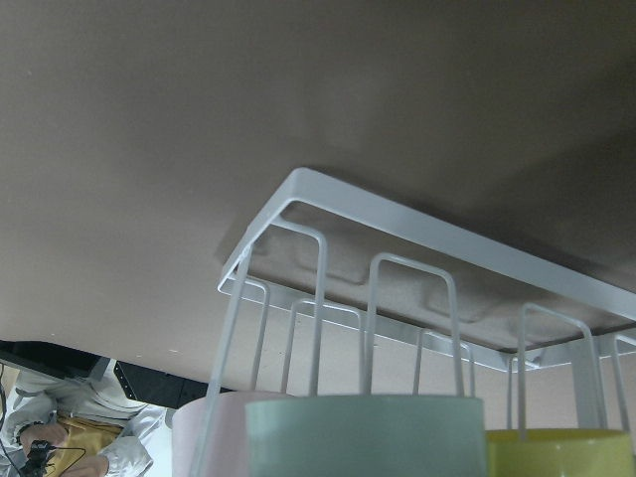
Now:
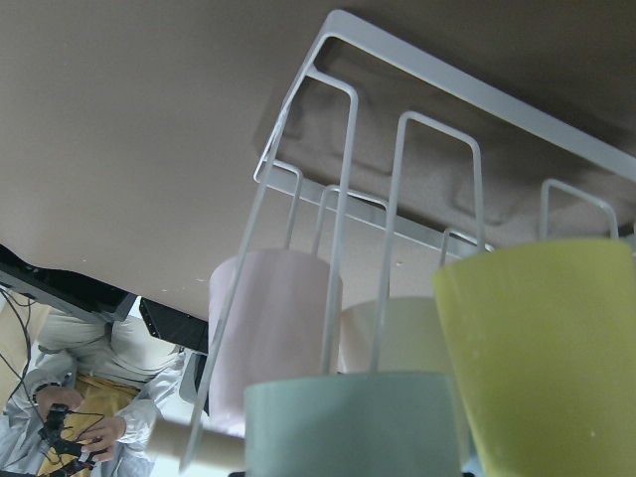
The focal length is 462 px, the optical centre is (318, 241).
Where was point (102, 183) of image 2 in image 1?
[64, 280]
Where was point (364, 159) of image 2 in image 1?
[335, 272]
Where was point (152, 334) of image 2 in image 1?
[129, 396]
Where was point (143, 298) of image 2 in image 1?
[118, 361]
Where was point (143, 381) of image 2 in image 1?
[126, 418]
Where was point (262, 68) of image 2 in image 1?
[221, 206]
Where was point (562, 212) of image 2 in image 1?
[536, 314]
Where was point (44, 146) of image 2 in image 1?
out of view
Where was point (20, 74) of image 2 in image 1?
out of view
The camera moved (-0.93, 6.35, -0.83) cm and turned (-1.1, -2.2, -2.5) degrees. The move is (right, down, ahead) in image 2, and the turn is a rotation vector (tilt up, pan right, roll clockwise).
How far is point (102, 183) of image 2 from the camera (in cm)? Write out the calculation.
In image 1: (64, 280)
Lens distortion: small
Without the rotation = (64, 280) rotated by (1.1, 2.2, 2.5) degrees = (86, 260)
Parallax in y = 260 - 183 = 77 px
Pixels from centre = 260 - 241 = 19 px
Depth = (focal length · move down - pixels from centre · move ahead) / parallax = (462 · 6.35 - 19 · (-0.83)) / 77 = (2933.7 - (-15.77)) / 77 = 2949.47 / 77 = 38.3 cm
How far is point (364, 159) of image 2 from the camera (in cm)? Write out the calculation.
In image 1: (335, 272)
Lens distortion: small
Without the rotation = (335, 272) rotated by (1.1, 2.2, 2.5) degrees = (352, 264)
Parallax in y = 264 - 159 = 105 px
Pixels from centre = 264 - 241 = 23 px
Depth = (focal length · move down - pixels from centre · move ahead) / parallax = (462 · 6.35 - 23 · (-0.83)) / 105 = (2933.7 - (-19.09)) / 105 = 2952.79 / 105 = 28.1 cm
